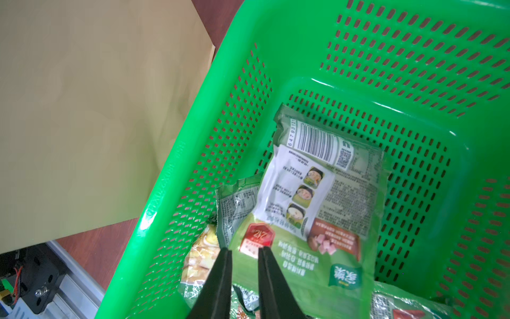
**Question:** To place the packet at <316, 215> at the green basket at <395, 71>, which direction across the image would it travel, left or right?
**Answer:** right

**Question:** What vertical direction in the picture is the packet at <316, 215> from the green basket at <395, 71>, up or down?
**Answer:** down

